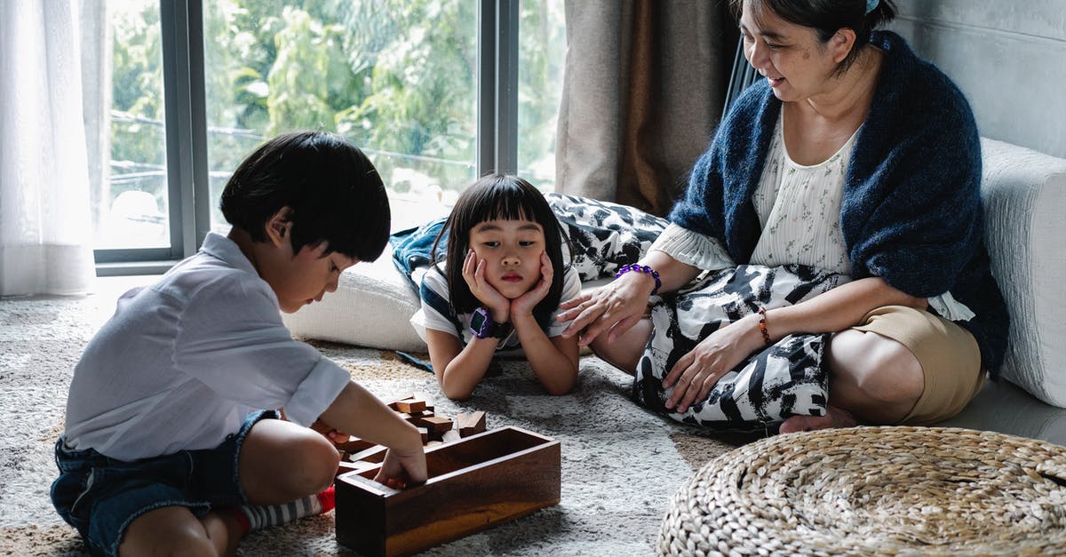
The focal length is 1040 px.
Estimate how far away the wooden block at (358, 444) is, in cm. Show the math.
Edges: (336, 447), (375, 444)
True span ≈ 6.2 cm
Span in pixels = √((375 − 336)² + (447 − 444)²) = 39 px
Depth = focal length × true span ÷ span in pixels = 1040 × 6.2 ÷ 39 = 165.3 cm
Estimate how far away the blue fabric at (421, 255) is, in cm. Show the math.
Edges: (418, 225), (418, 291)
True span ≈ 15.7 cm
Span in pixels = 291 − 225 = 66 px
Depth = focal length × true span ÷ span in pixels = 1040 × 15.7 ÷ 66 = 247.4 cm
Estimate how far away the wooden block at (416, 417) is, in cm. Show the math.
Edges: (404, 419), (434, 413)
True span ≈ 5.0 cm
Span in pixels = √((434 − 404)² + (419 − 413)²) = 31 px
Depth = focal length × true span ÷ span in pixels = 1040 × 5.0 ÷ 31 = 167.7 cm
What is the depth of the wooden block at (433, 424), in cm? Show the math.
Edges: (417, 425), (453, 425)
True span ≈ 5.7 cm
Span in pixels = 453 − 417 = 36 px
Depth = focal length × true span ÷ span in pixels = 1040 × 5.7 ÷ 36 = 164.7 cm
